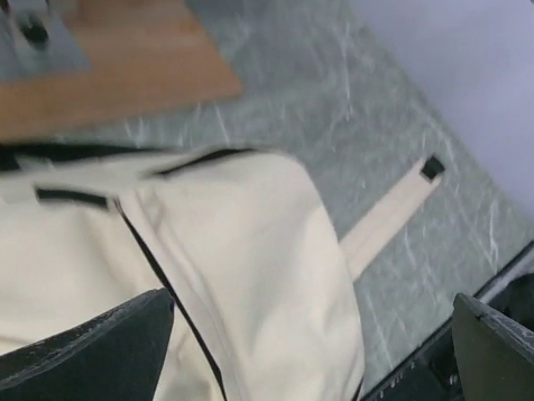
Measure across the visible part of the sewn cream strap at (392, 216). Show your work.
Real size ≈ 5.0 cm
Edge pixels: (377, 202), (403, 227)
Apparent size = √((403 − 377)² + (227 − 202)²) = 36 px
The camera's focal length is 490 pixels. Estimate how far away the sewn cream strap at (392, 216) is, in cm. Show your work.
Depth = focal length × real size ÷ apparent size = 490 × 5.0 ÷ 36 = 68.1 cm
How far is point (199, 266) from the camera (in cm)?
37.7
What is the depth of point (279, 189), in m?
0.460
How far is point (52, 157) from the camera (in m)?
0.472
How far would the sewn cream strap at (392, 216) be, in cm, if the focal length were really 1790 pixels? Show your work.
Depth = focal length × real size ÷ apparent size = 1790 × 5.0 ÷ 36 = 248.6 cm
